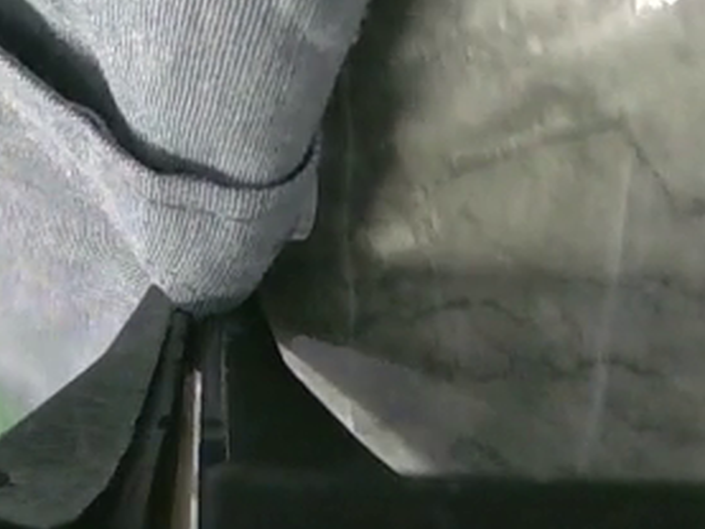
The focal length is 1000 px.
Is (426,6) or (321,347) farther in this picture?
(321,347)

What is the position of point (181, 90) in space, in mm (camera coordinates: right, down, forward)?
(-17, -17, 96)

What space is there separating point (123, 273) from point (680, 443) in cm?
8.7

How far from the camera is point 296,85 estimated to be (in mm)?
93

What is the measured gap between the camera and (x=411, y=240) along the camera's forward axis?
111 millimetres

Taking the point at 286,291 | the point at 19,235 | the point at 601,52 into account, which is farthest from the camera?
the point at 19,235

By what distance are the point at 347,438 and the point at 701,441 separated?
3.2cm

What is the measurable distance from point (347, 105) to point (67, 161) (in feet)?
0.137

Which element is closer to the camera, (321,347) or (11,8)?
(11,8)

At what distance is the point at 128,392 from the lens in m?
0.096

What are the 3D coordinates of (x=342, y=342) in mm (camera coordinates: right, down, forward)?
(-2, 10, 136)

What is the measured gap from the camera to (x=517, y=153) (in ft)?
0.301

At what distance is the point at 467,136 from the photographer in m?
0.095

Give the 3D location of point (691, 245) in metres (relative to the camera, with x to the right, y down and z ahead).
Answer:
(0.027, -0.002, 0.083)

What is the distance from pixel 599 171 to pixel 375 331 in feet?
0.158

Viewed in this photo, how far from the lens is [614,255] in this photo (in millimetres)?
90

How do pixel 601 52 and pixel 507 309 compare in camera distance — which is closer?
pixel 601 52

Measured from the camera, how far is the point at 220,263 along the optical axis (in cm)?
11.4

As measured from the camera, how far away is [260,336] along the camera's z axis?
11.5cm

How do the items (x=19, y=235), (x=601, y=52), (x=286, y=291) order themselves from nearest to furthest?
(x=601, y=52)
(x=286, y=291)
(x=19, y=235)

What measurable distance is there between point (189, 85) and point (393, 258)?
1.31 inches

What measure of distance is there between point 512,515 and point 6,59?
10.4cm

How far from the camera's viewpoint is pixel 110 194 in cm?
11.7
